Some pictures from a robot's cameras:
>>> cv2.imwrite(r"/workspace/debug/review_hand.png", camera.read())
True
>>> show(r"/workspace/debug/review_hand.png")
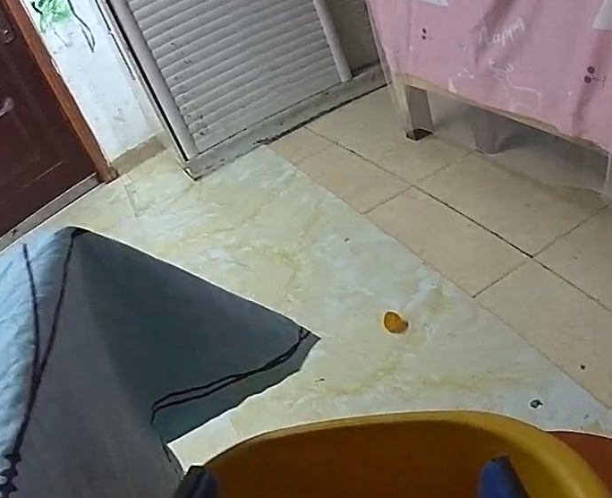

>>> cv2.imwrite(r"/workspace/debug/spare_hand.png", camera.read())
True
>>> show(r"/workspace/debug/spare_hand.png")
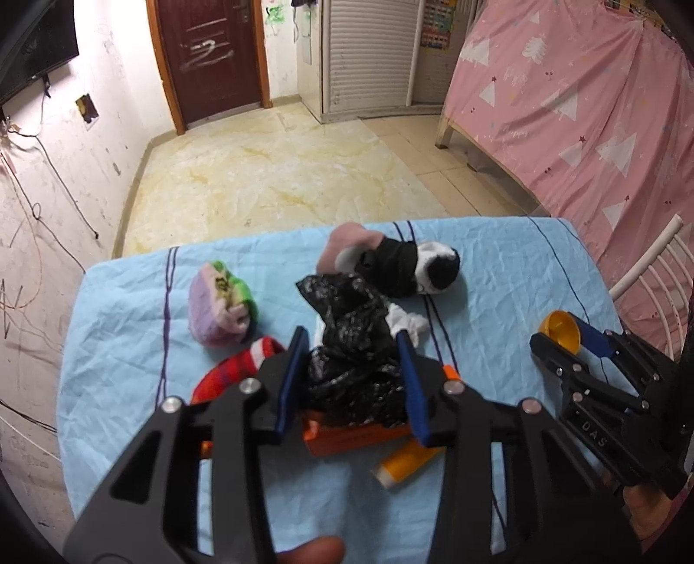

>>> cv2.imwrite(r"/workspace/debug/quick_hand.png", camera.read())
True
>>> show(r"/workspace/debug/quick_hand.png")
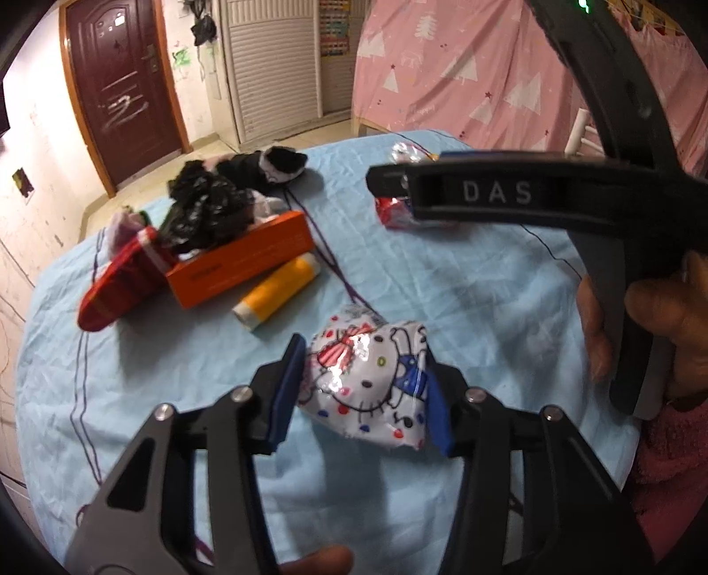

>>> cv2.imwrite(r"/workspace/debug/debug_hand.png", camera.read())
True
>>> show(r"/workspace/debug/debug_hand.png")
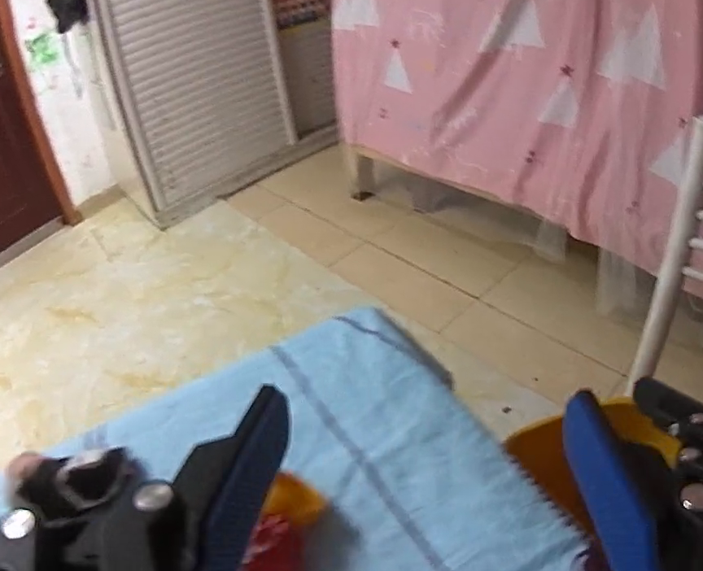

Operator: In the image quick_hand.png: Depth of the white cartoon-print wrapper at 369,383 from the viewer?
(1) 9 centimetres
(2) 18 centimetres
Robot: (1) 9 centimetres
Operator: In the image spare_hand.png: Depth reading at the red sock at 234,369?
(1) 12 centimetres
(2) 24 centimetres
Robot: (1) 12 centimetres
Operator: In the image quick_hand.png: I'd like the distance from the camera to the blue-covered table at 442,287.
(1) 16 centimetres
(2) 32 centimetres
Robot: (1) 16 centimetres
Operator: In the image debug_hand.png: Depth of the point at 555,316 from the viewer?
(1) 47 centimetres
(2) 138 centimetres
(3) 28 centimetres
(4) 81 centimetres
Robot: (2) 138 centimetres
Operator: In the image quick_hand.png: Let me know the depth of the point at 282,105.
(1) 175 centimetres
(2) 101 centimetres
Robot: (1) 175 centimetres
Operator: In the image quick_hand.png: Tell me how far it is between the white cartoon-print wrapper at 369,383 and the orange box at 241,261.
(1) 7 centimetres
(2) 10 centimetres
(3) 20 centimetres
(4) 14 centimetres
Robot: (2) 10 centimetres
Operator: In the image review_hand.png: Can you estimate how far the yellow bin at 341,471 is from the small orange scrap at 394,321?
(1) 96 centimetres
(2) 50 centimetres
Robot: (1) 96 centimetres
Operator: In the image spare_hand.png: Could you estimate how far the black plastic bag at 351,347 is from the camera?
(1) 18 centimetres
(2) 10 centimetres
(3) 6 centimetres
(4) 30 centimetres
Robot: (2) 10 centimetres
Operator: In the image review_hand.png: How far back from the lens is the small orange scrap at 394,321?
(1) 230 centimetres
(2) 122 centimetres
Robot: (2) 122 centimetres
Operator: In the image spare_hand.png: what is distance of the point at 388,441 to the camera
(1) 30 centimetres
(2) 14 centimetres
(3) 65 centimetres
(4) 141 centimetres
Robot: (2) 14 centimetres
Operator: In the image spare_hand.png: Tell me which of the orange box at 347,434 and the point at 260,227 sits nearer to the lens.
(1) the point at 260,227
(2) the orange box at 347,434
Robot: (2) the orange box at 347,434
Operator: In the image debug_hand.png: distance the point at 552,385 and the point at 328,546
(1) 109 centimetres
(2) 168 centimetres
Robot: (1) 109 centimetres
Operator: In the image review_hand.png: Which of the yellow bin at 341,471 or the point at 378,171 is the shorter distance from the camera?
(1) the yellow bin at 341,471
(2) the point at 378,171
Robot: (1) the yellow bin at 341,471
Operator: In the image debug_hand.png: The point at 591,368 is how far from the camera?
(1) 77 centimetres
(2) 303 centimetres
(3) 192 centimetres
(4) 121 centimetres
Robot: (4) 121 centimetres
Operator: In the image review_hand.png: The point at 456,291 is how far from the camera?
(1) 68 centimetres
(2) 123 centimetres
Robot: (2) 123 centimetres
